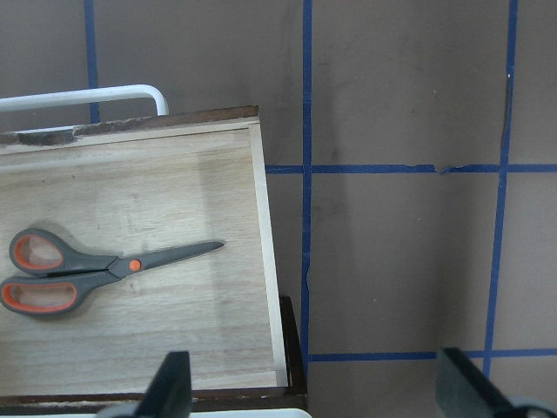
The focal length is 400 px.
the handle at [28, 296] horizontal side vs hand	Left.
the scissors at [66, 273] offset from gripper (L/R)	Left: 20.5 centimetres.
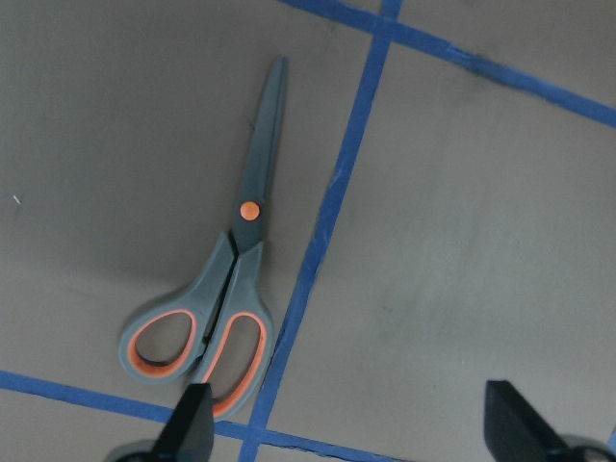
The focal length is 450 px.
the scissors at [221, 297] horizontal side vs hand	Left.
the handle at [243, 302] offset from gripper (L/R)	Left: 5.0 centimetres.
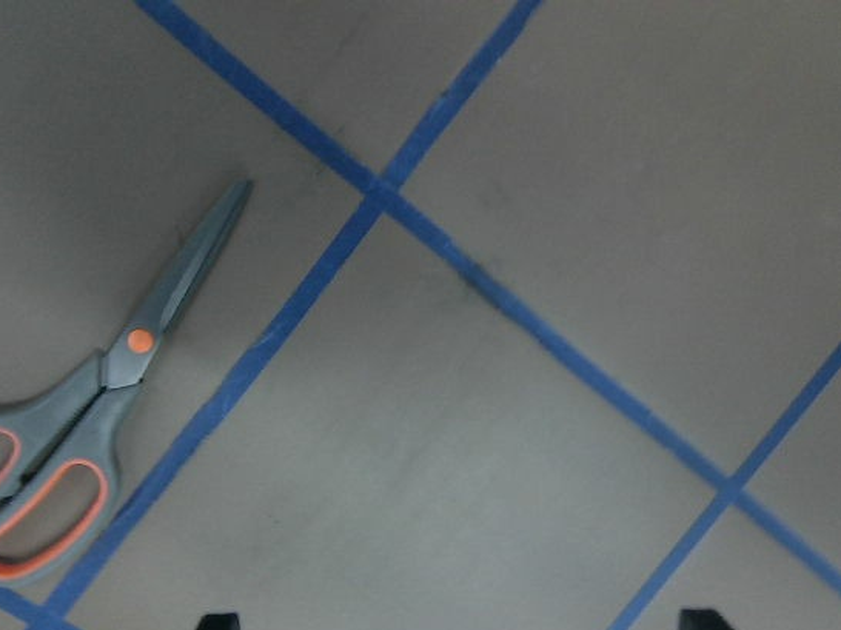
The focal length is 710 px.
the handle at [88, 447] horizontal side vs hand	Left.
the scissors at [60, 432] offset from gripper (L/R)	Left: 15.4 centimetres.
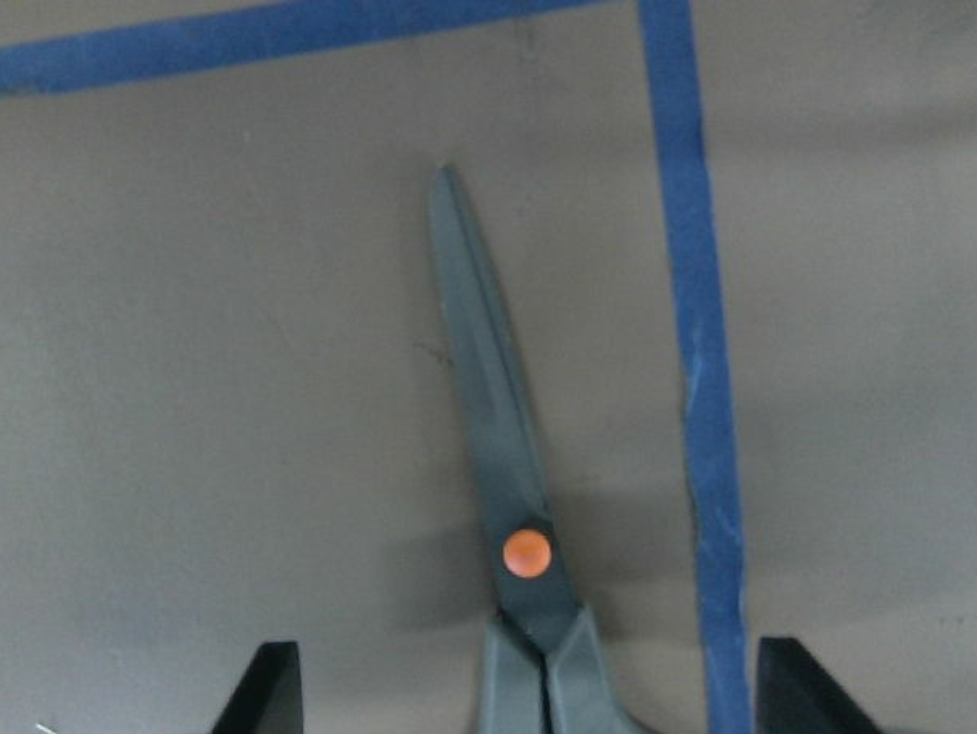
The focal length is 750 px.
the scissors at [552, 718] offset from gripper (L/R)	Right: 0.7 centimetres.
